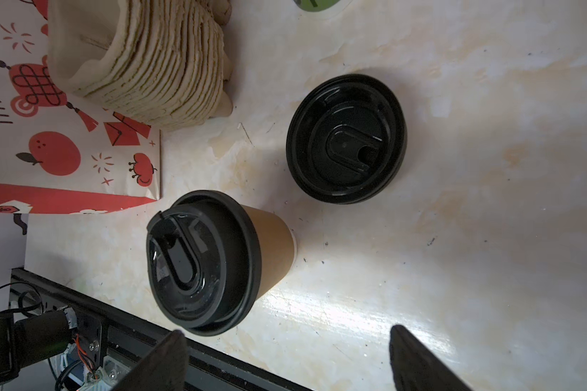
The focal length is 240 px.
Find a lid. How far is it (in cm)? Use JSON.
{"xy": [347, 128], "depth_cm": 19.5}
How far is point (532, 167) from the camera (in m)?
0.156
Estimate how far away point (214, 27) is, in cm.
22.0
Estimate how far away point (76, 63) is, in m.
0.199
